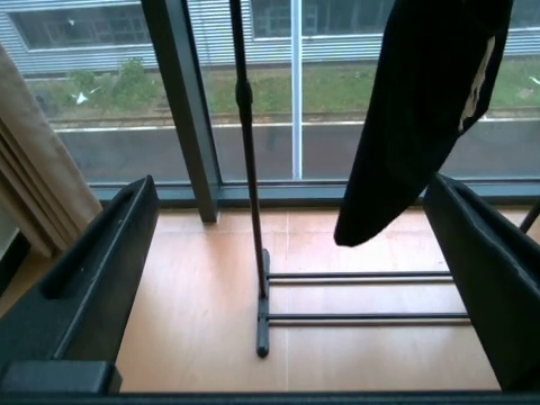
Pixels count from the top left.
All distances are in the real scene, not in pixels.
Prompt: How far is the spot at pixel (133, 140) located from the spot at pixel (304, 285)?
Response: 0.79 metres

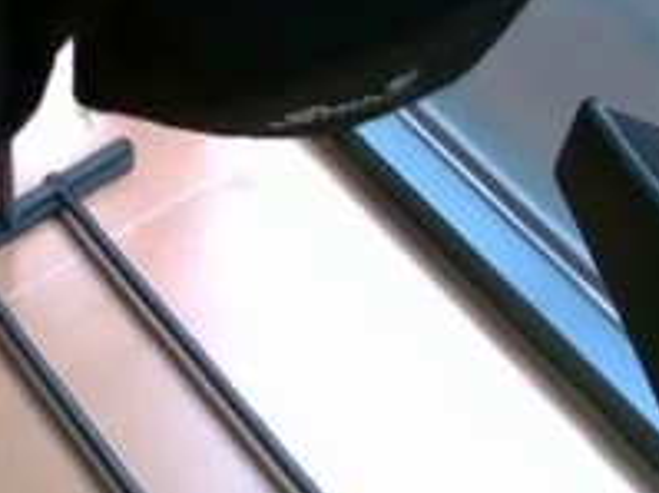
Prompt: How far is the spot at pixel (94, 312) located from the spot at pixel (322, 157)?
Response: 0.34 metres

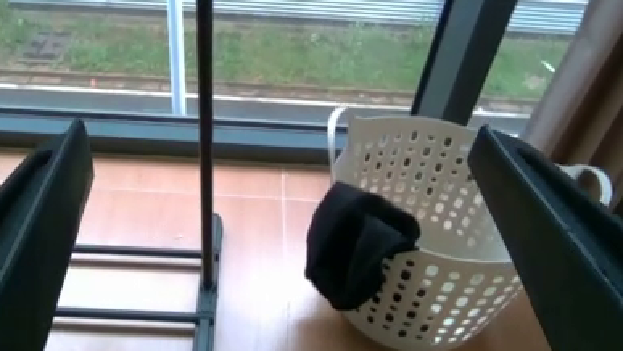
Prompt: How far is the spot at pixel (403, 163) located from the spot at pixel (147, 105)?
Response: 0.65 metres

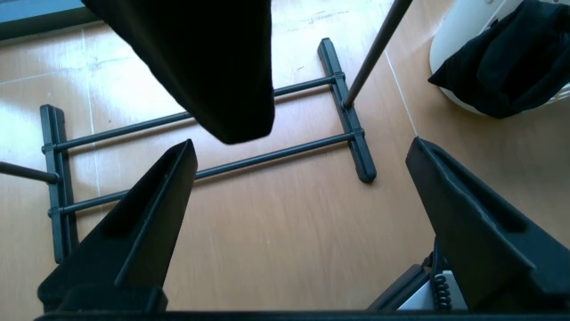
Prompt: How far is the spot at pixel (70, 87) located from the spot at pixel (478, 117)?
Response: 1.04 metres

